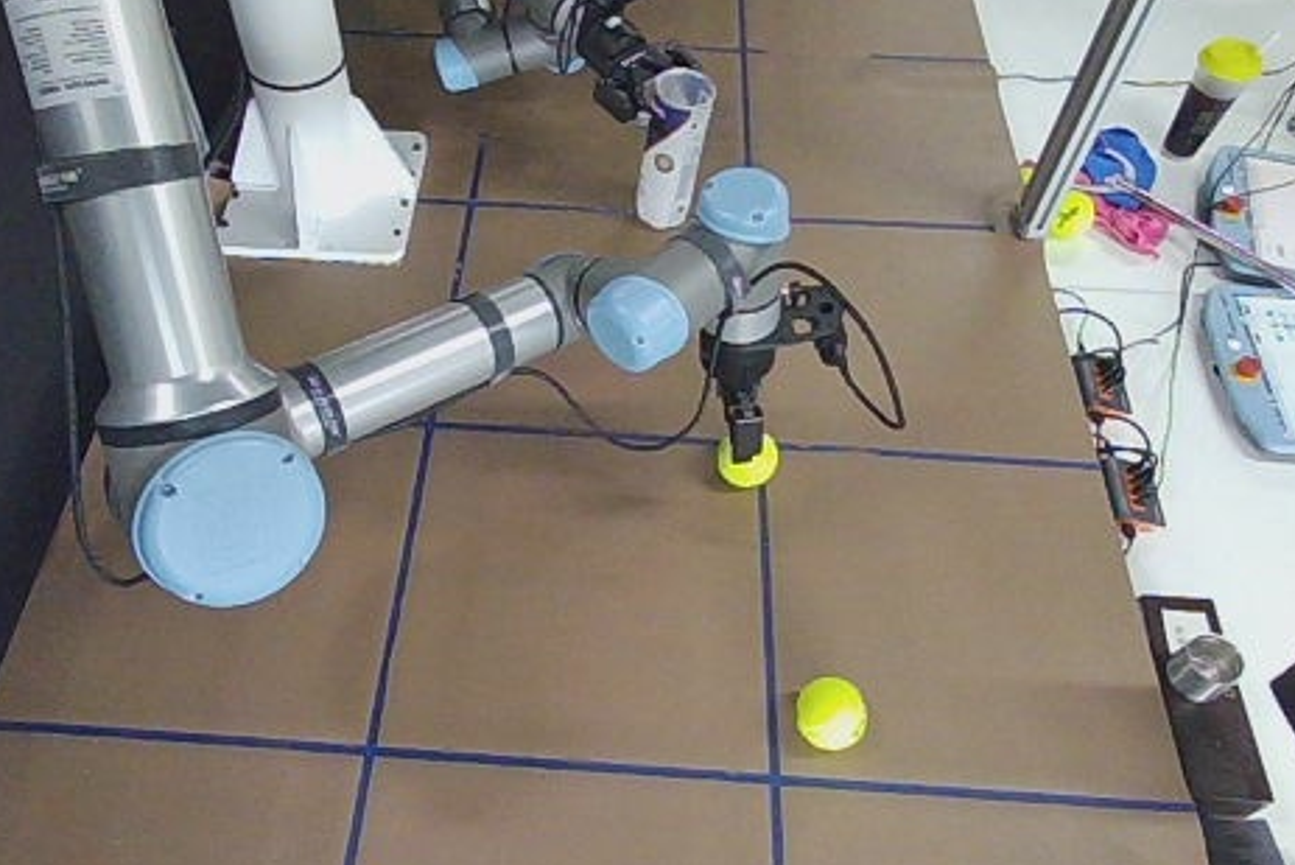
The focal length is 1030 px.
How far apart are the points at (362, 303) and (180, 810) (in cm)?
66.6
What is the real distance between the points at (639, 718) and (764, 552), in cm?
24.4
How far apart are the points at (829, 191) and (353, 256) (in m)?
0.686
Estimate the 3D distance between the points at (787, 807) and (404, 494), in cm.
53.8
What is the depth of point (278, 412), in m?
0.665
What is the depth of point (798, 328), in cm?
94.8
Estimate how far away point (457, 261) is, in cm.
141.1
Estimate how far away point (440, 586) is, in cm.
113.1
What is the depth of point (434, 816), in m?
0.990
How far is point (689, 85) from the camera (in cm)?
132.1
